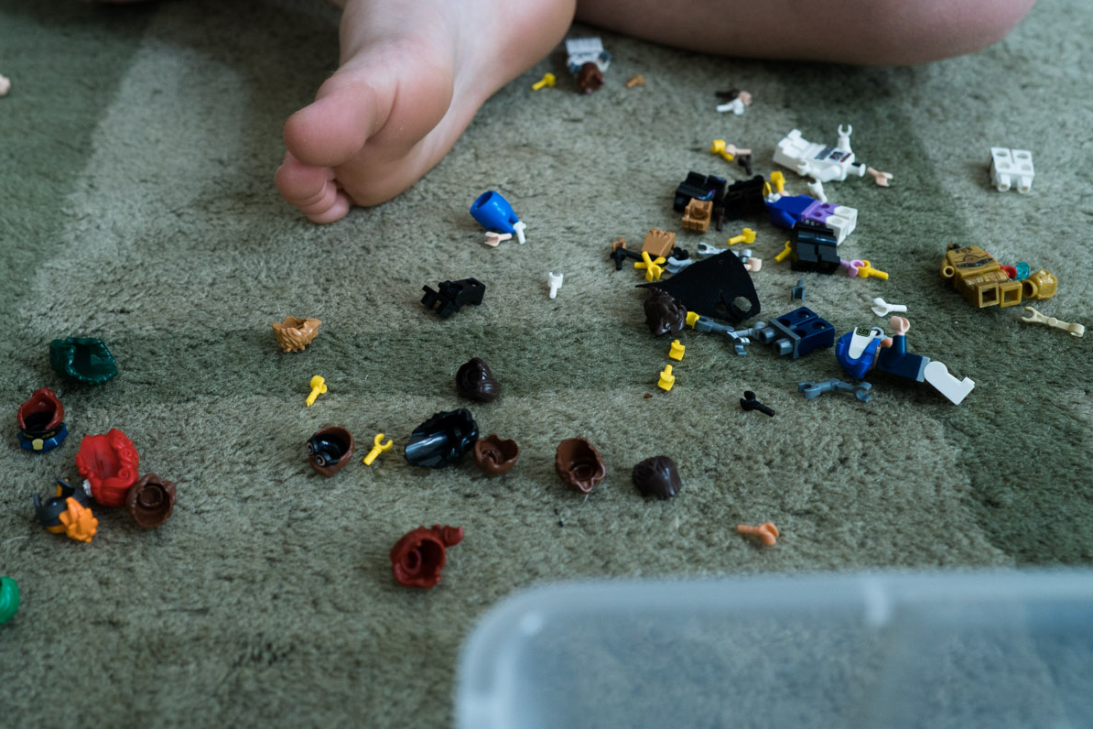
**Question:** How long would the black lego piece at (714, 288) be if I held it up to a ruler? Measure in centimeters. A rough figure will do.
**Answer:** The span of the black lego piece at (714, 288) along its longest direction is 5 centimeters.

